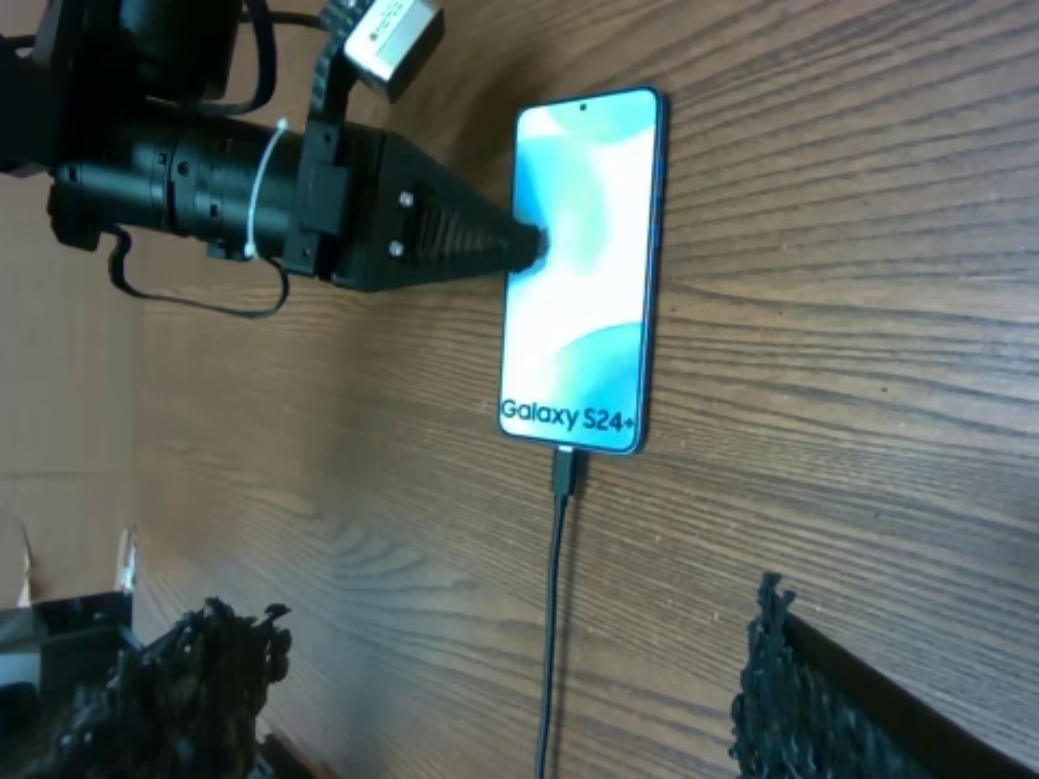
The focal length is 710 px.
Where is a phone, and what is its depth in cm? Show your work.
Pixel: (592, 139)
Endpoints: (571, 446), (593, 96)
Span in the image = sqrt((593 - 571)**2 + (446 - 96)**2) = 351 px
Physical span ~ 16.0 cm
Depth = focal length * physical span / span in the image = 710 * 16.0 / 351 = 32.4 cm
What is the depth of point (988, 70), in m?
0.215
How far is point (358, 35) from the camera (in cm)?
28.9
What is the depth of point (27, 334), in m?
0.778
